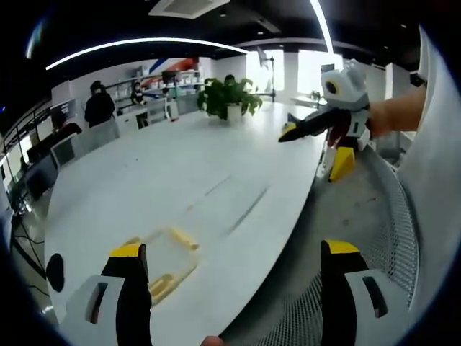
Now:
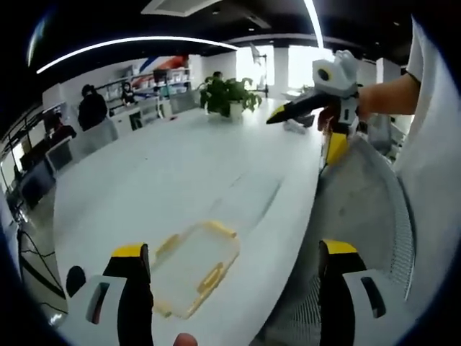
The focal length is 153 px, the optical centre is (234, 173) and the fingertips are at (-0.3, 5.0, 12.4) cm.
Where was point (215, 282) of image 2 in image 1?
[164, 292]
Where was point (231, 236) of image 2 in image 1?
[191, 248]
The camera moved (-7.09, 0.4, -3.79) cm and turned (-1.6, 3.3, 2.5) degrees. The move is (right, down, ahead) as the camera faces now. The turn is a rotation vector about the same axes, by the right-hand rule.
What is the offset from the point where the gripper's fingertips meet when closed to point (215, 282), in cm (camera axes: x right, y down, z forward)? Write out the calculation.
Match in image 1: (164, 292)
Lens distortion: too large to triangulate
Depth: about 18.8 cm
Right of the camera: about -2.8 cm
Down from the camera: about 16.4 cm
From the fingertips = (right, down, depth) - fingertips = (-2.8, 16.4, 18.8) - (-0.3, 5.0, 12.4) = (-2.5, 11.4, 6.4) cm
If I closed now, would that point be between the fingertips? no
